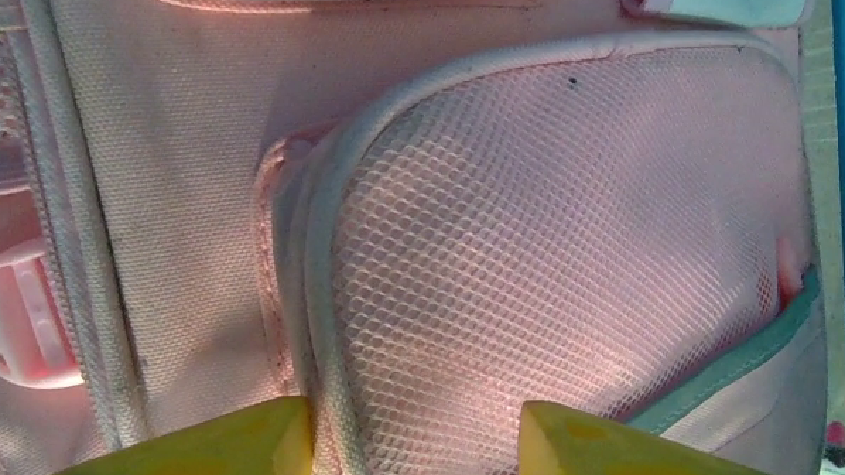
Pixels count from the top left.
What lateral offset separates the pocket at [554, 221] from the gripper's fingertips? Give it in inches.
right by 1.2
In the wrist-mounted camera's picture, how far above or below the tool's aim does the pocket at [554, 221] appear? Give it in inches.
up by 0.7
Determine the axial distance between the fingertips and the pocket at [554, 221]. Give it in inches. Digits only.
1.8
